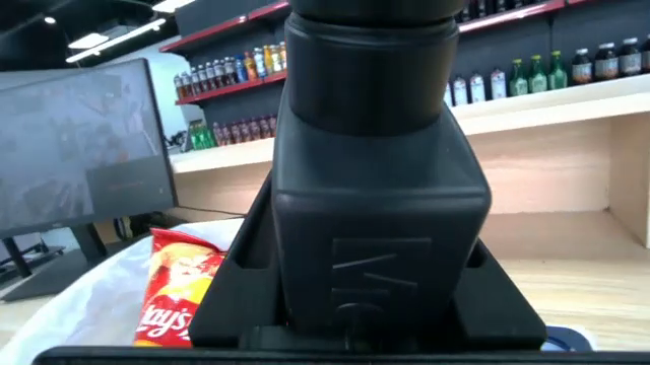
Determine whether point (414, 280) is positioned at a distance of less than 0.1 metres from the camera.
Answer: Yes
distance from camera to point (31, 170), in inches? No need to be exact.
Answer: 25 inches
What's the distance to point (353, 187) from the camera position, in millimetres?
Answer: 56 millimetres
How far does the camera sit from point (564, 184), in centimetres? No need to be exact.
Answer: 45 centimetres
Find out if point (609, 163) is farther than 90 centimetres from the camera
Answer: No
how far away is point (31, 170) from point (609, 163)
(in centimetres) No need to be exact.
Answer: 94 centimetres
